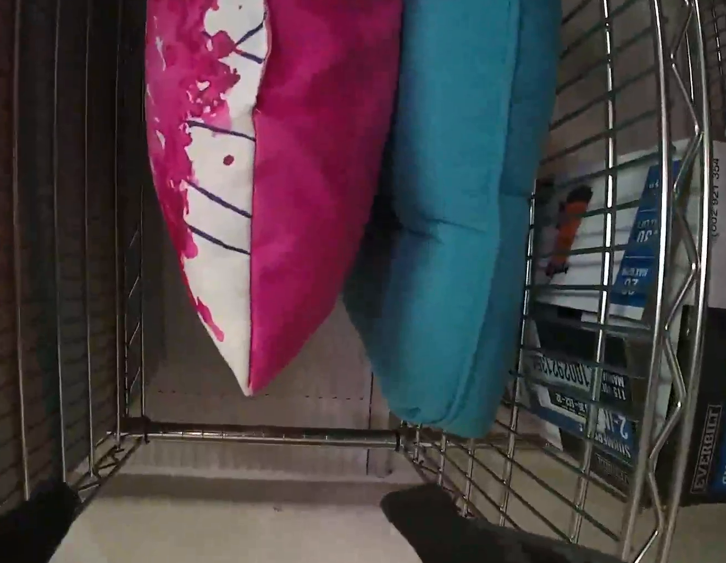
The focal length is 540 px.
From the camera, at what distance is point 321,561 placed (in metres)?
0.727

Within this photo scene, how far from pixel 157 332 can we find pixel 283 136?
1.649ft

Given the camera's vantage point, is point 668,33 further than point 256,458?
No

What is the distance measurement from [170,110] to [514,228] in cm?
20.9

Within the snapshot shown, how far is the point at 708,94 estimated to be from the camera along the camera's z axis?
251mm

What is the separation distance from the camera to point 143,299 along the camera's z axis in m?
0.692

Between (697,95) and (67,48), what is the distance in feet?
1.538

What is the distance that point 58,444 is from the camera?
0.407 metres

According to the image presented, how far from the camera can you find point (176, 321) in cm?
71.1

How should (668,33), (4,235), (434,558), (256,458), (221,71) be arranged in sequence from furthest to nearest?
(256,458) → (4,235) → (221,71) → (668,33) → (434,558)

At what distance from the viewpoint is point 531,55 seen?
318 millimetres

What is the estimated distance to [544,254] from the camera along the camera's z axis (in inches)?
16.58

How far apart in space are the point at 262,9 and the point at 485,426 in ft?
0.953

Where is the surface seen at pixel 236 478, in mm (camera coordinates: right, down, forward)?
(-169, 273, 713)

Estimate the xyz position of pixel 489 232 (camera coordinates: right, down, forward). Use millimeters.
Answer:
(75, -29, 337)

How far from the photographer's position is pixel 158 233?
70.1 cm

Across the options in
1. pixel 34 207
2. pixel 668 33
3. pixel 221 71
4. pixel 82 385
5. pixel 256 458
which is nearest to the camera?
pixel 668 33

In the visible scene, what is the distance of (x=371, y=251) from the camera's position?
0.438 metres

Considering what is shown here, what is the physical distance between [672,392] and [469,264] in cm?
13.1

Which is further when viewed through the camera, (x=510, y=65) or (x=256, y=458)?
(x=256, y=458)

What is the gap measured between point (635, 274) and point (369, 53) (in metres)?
0.190

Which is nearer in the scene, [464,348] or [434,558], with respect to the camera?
[434,558]

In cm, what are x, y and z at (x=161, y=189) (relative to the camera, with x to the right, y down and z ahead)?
(-11.5, -5.8, 30.8)
